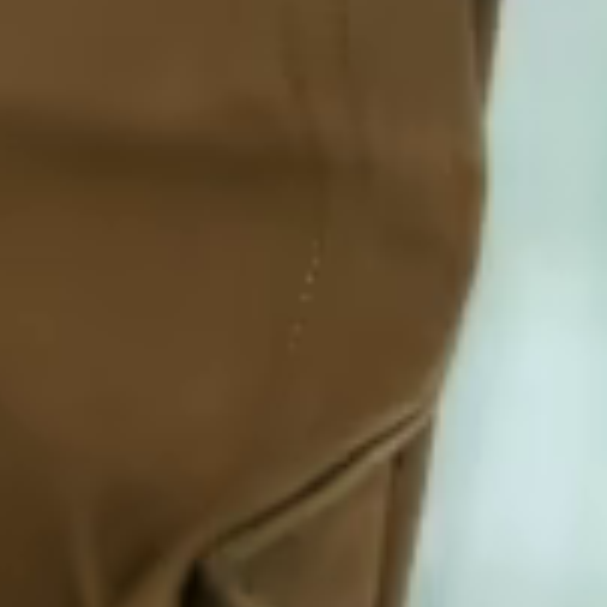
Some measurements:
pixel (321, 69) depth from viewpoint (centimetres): 19.0
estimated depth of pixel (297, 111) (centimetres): 19.2
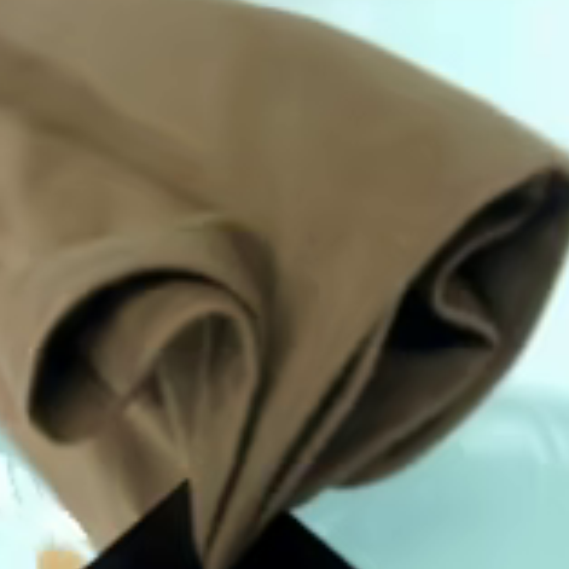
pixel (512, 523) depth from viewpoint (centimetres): 30.1
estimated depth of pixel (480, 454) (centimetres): 29.8
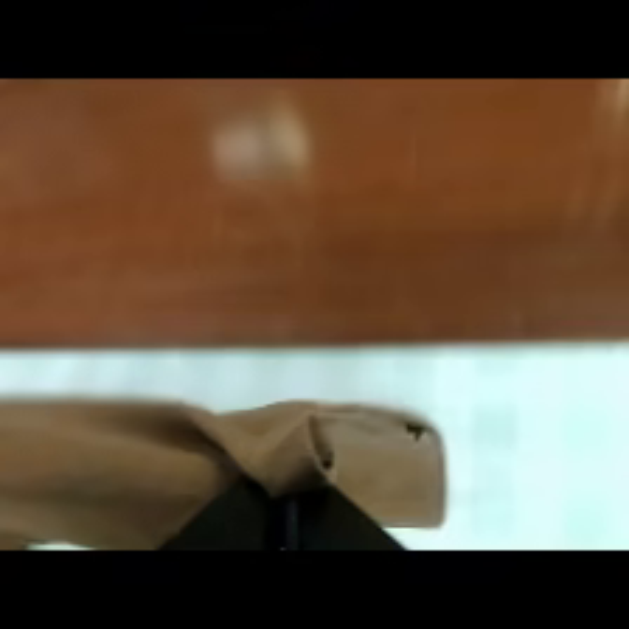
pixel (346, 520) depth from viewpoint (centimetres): 14.9
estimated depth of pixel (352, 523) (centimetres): 14.7
